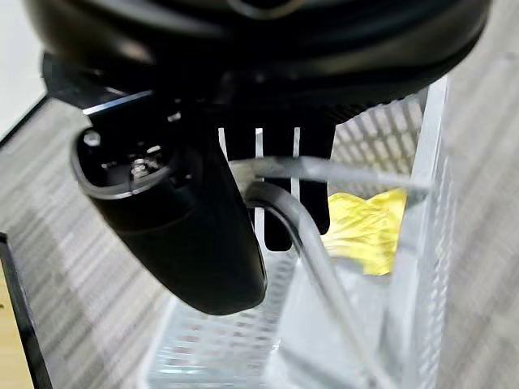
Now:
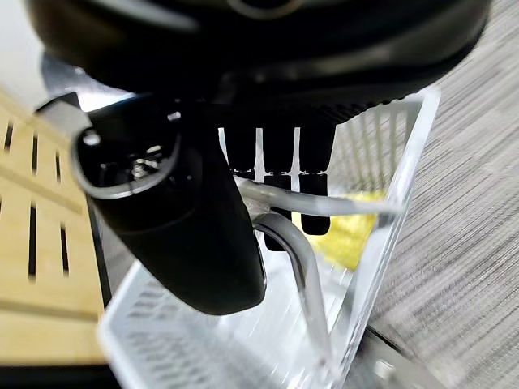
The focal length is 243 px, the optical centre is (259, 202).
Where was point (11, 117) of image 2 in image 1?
out of view
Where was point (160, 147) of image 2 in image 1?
on the gripper
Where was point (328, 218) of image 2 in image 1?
moved
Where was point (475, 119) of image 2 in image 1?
hidden
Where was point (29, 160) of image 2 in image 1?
out of view
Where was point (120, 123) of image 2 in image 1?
on the gripper
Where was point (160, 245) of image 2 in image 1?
on the gripper
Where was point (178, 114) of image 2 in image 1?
on the gripper
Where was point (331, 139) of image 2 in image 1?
on the gripper
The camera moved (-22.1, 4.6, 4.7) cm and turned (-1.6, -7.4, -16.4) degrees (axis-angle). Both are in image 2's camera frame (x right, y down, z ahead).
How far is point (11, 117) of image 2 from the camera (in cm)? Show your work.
In image 1: out of view, so can't triangulate
Depth by eye ≈ 94.2 cm
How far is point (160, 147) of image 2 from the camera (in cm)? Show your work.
In image 1: it moves with the camera, so can't triangulate
Depth by eye ≈ 5.9 cm
